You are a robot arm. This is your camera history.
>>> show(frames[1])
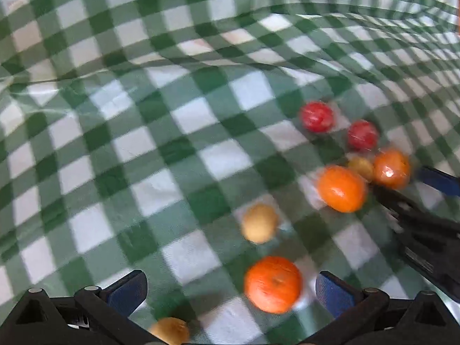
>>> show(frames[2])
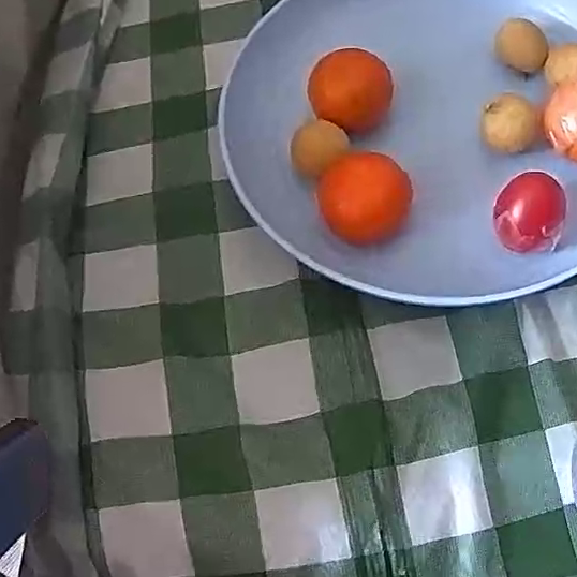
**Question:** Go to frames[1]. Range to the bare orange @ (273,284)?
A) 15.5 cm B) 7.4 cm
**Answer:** A)

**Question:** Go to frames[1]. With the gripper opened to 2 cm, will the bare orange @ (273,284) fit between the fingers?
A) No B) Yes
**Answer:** A)

